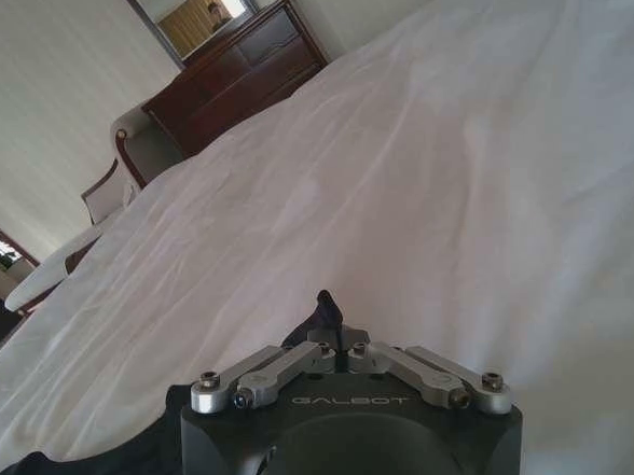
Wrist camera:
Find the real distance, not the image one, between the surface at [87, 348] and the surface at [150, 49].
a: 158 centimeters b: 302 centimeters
b
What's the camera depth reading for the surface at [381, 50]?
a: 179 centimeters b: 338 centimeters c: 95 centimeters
c
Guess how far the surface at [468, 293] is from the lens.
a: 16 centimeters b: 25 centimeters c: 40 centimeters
b
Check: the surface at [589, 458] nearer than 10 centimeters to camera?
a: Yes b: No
b
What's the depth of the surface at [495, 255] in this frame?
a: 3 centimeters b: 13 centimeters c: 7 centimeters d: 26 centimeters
d
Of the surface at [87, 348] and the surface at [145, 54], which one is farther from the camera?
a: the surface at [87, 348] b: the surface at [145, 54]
b
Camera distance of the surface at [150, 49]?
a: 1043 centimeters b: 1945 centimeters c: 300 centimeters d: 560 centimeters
c
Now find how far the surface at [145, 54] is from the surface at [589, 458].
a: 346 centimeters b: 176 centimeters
a
